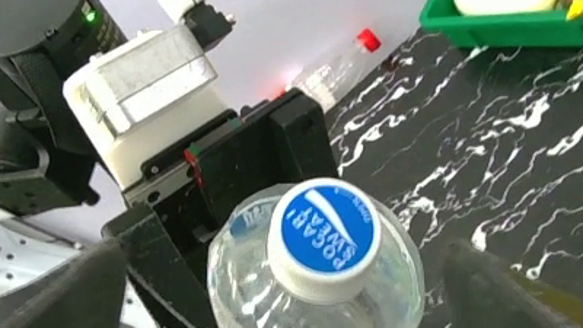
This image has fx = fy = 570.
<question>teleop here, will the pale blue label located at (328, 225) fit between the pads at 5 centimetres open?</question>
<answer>yes</answer>
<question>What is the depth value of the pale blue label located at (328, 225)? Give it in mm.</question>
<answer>153</answer>
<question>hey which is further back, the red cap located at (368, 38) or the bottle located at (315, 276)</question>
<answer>red cap</answer>
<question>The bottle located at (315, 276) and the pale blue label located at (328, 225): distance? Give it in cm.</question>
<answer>1.4</answer>
